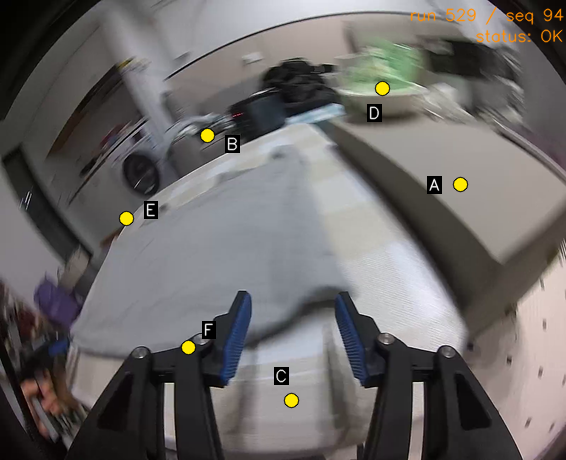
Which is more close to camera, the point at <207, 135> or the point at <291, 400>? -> The point at <291, 400> is nearer.
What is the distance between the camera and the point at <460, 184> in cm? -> I'd estimate 14 centimeters.
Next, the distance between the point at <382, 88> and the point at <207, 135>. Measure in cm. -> Best guess: 184 centimeters.
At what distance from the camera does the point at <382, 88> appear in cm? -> Roughly 26 centimeters from the viewpoint.
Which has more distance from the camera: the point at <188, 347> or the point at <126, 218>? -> That would be the point at <126, 218>.
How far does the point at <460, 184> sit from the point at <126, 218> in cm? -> 314 centimeters
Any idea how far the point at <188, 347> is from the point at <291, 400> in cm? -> Around 11 centimeters, point to point.
